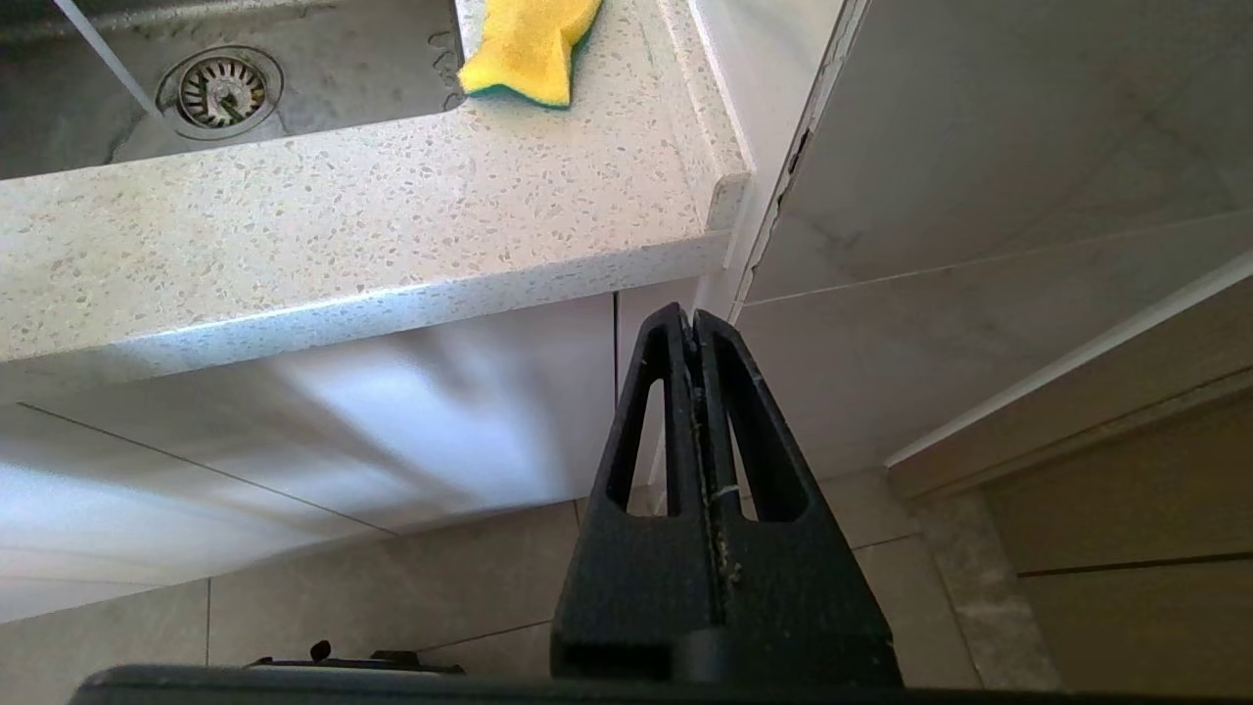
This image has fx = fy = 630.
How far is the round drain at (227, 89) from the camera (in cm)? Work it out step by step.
Actual size ≈ 12.4 cm
Opposite edges: (166, 114), (279, 69)
Apparent size = √((279 - 166)² + (114 - 69)²) = 122 px
Depth = focal length × actual size / apparent size = 630 × 12.4 / 122 = 64.0 cm
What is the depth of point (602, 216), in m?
0.31
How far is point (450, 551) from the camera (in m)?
1.14
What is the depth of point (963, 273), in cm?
40.1
